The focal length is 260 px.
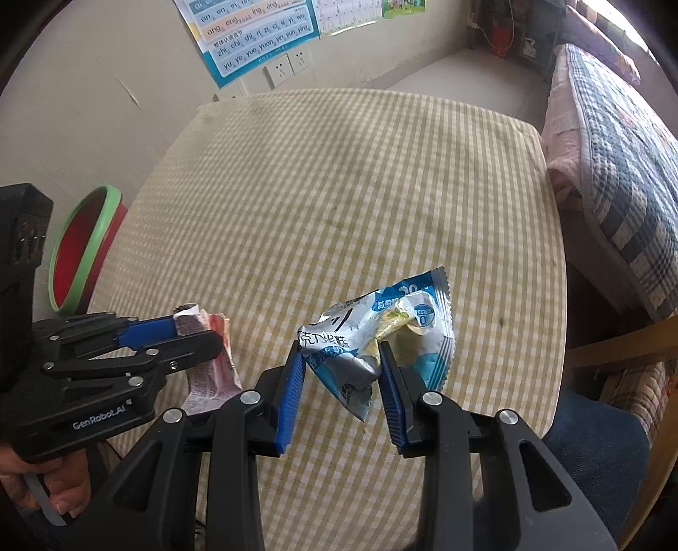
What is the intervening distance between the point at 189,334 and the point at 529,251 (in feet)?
0.865

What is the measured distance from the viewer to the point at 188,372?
0.488ft

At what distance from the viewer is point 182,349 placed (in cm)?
12.1

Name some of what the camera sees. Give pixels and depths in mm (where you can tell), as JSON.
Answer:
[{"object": "wall poster", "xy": [254, 31]}, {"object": "blue wrapper", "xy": [381, 334], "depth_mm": 112}, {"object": "table", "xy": [339, 190], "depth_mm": 227}]

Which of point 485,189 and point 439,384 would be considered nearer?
point 439,384

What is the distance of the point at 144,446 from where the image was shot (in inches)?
1.86

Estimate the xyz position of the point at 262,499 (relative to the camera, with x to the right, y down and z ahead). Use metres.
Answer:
(-0.060, 0.168, 0.147)

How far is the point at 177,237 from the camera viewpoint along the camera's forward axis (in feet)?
0.792

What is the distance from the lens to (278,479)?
152 mm

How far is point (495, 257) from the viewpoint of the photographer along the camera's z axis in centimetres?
18.5

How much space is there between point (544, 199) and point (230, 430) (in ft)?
1.000

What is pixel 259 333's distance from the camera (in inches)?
7.57

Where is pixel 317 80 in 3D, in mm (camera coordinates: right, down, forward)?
(-77, -713, 697)

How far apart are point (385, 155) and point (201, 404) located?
0.266 m

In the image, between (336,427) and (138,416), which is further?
(336,427)

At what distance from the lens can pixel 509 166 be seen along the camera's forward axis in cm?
21.3

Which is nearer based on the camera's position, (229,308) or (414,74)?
(229,308)

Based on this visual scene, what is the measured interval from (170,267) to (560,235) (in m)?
0.393
